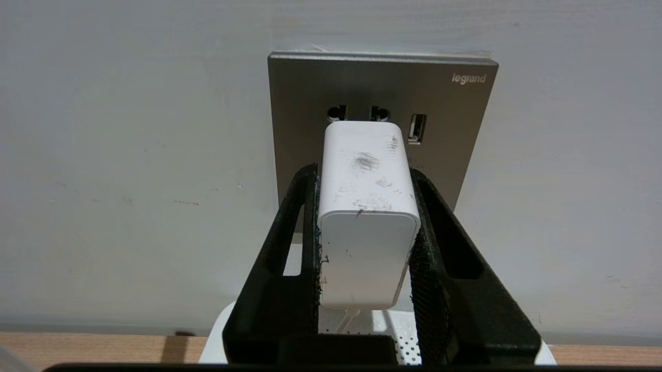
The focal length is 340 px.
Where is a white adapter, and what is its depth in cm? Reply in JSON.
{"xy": [366, 221], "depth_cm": 9.5}
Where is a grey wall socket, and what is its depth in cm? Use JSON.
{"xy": [466, 134], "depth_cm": 13.6}
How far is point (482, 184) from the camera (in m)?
0.16
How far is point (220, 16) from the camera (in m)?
0.12
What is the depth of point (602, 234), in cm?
17.0
